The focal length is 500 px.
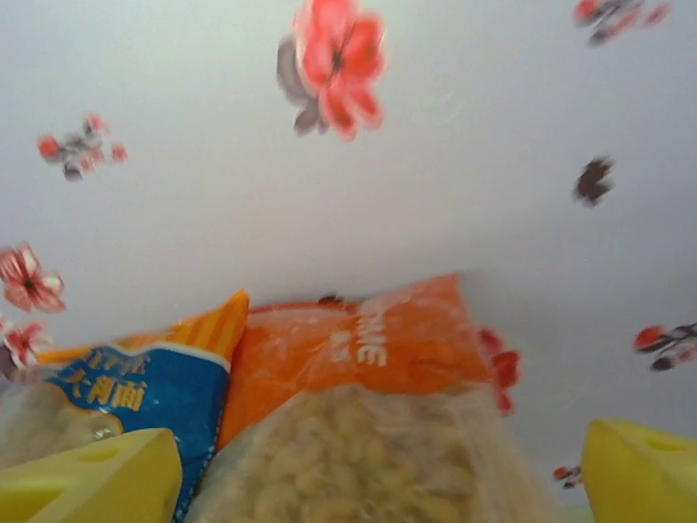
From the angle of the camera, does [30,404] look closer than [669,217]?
Yes

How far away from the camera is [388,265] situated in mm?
462

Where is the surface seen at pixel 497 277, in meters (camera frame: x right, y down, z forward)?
(0.141, 0.015, 0.466)

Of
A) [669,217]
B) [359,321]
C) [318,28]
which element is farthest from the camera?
[669,217]

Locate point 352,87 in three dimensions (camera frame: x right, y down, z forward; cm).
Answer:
(0.4, -13.9, 39.8)

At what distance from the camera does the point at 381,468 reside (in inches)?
8.98

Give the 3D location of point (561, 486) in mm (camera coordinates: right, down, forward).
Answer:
(254, 267, 582)

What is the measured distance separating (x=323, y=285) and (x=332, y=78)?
184 millimetres

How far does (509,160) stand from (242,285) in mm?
265

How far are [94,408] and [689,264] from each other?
1.660 ft

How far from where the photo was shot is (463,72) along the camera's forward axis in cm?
39.1

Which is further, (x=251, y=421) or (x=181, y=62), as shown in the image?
(x=181, y=62)

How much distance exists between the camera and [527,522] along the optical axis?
196 mm

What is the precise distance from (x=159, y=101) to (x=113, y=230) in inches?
4.88

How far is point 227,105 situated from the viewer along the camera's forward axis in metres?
0.405

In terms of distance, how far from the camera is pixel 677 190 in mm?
428

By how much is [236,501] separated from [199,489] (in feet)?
0.133

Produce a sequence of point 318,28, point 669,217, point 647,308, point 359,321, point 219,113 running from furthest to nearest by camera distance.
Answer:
point 647,308, point 669,217, point 219,113, point 318,28, point 359,321

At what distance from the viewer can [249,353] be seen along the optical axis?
322 mm

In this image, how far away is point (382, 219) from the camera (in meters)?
0.443

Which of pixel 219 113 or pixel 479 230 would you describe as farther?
pixel 479 230

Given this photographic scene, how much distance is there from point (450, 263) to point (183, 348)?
0.826 feet

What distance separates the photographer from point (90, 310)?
48.2cm
